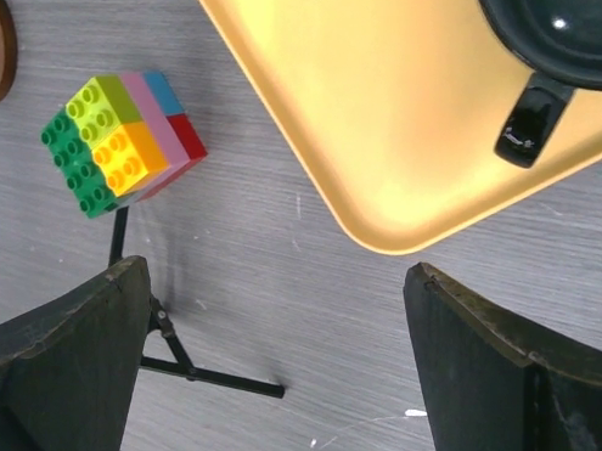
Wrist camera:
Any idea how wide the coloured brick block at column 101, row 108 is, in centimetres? 3.6 cm
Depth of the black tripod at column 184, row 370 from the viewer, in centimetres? 35.0 cm
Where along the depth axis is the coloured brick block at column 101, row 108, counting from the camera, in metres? 0.299 m
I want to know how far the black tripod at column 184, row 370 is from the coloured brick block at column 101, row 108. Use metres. 0.177 m
